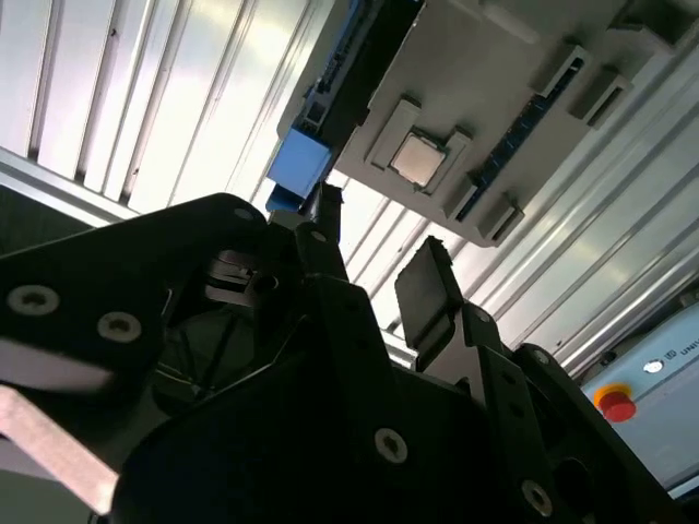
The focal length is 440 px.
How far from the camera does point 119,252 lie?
0.08 m

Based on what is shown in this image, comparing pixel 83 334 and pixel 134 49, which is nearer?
pixel 83 334

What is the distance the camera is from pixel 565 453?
96 mm

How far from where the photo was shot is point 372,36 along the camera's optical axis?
0.550 ft

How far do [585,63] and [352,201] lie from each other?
0.20 metres

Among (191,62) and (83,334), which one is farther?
(191,62)

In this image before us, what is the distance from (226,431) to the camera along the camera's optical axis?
0.06 m

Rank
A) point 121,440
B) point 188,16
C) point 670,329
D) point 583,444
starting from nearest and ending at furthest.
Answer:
point 121,440, point 583,444, point 188,16, point 670,329

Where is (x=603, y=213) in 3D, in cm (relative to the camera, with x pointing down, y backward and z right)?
(-4.0, -36.6, 21.8)

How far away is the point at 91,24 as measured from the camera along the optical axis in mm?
312

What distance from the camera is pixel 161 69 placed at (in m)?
0.33

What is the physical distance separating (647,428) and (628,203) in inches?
10.18

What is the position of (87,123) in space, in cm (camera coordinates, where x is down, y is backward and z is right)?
(-11.2, -35.2, -21.3)

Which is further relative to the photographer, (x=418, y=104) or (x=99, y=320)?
(x=418, y=104)

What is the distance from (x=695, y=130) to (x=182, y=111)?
0.40m

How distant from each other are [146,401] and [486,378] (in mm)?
65

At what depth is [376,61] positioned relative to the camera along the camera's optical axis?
0.565 feet

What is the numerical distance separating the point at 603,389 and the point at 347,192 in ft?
1.02

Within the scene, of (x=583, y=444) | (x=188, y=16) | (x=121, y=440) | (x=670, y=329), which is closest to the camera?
(x=121, y=440)

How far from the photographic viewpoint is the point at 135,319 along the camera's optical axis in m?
0.07

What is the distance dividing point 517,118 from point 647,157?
11.6cm

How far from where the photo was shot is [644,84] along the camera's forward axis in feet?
1.02

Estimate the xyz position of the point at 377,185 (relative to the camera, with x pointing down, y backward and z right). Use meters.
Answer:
(-0.061, -0.355, 0.024)
